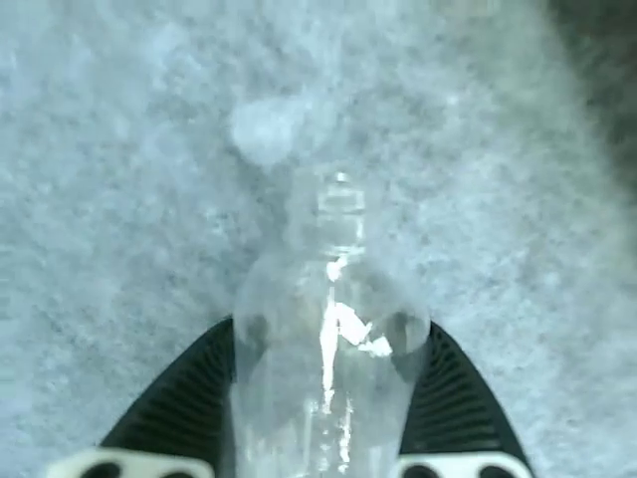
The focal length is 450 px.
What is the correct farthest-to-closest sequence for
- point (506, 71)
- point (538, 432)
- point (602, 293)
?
point (538, 432) > point (602, 293) > point (506, 71)

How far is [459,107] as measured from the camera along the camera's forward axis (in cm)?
8.3

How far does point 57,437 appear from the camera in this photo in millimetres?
146

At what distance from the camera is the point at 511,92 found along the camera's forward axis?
0.080 meters

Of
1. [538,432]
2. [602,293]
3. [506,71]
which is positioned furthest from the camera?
[538,432]

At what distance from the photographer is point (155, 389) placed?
0.090 meters

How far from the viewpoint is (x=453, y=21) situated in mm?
75

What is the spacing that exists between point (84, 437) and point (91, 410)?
14 mm

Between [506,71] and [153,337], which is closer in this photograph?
[506,71]

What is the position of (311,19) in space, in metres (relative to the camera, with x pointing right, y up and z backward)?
(-0.003, 0.038, -0.077)

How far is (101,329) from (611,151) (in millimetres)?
126

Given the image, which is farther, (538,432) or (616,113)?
(538,432)

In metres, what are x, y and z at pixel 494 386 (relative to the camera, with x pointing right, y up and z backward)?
(0.043, -0.038, -0.117)

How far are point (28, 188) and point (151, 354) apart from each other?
0.170 ft

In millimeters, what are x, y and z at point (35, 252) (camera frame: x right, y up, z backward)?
(-72, -3, -110)

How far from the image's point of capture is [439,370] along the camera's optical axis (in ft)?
0.331

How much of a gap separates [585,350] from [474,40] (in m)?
0.078

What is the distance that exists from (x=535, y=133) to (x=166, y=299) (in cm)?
9.2

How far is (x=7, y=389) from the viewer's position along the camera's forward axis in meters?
0.137

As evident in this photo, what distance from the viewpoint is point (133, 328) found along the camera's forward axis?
11.9 centimetres

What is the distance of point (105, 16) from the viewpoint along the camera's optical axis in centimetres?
8.2

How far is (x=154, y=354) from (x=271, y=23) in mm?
91
